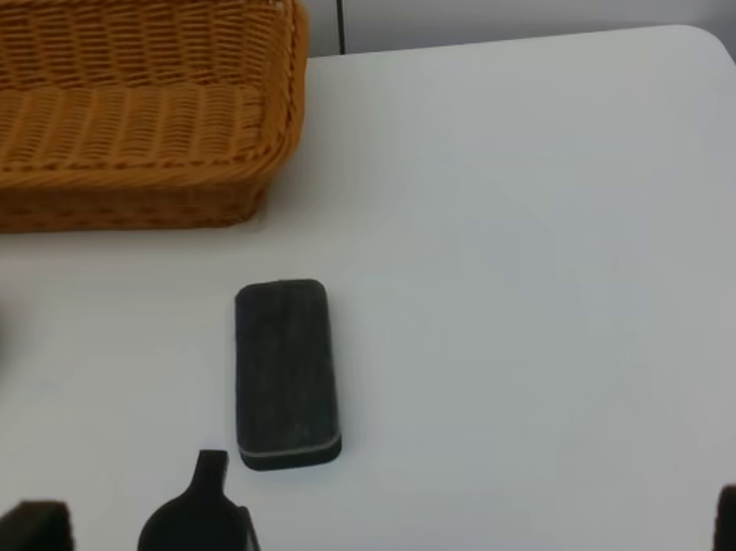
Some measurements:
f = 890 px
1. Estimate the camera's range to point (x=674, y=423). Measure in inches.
17.1 in
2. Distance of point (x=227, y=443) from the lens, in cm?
43.5 cm
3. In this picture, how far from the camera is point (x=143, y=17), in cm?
61.0 cm
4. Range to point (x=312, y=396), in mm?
434 mm
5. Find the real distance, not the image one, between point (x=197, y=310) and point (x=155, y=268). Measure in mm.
44 mm
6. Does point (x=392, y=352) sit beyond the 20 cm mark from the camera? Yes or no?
yes
